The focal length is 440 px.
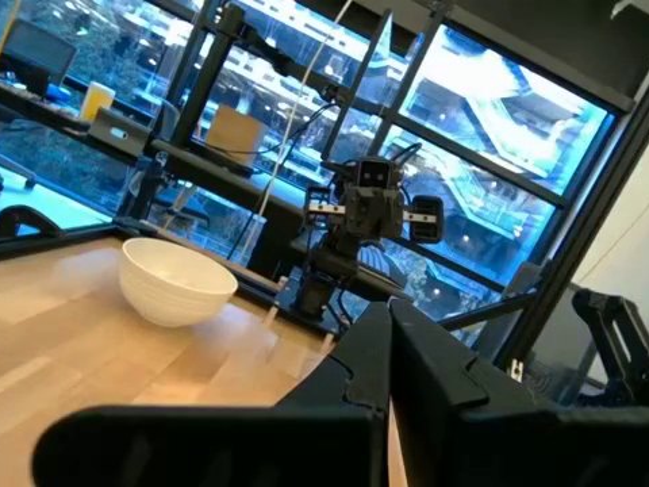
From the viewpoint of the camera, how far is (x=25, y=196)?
2.927 m

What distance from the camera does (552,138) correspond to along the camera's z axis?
9.958ft

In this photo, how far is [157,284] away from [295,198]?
73.1 cm

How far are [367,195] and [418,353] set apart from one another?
1.576 ft

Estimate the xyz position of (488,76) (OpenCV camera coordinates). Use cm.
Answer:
(114.9, -116.6, 300.5)

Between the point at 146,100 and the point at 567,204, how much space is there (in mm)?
3115

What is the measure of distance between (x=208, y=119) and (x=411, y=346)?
130.7cm

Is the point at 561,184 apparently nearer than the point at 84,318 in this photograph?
No

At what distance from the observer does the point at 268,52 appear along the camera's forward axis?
46.45 inches

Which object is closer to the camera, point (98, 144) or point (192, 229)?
point (98, 144)

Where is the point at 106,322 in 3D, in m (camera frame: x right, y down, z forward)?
(-0.248, 0.090, 0.506)

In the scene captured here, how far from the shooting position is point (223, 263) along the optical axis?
87.4 centimetres

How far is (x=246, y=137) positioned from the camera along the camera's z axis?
1.291m

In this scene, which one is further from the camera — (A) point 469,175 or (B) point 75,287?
(A) point 469,175

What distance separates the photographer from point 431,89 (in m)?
3.057

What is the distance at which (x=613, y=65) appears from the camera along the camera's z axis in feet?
9.120

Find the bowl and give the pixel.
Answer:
(179, 279)

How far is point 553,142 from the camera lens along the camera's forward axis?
303.7cm
